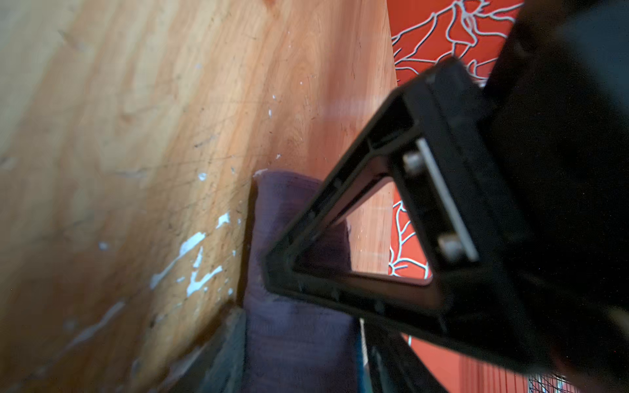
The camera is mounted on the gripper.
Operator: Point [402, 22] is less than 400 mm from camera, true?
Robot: No
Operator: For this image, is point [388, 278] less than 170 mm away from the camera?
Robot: Yes
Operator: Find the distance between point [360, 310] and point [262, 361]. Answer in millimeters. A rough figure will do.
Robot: The estimated distance from point [262, 361] to point [360, 310] is 48 mm.
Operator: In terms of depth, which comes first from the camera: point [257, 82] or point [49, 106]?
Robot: Of point [257, 82] and point [49, 106], nearest the camera position is point [49, 106].
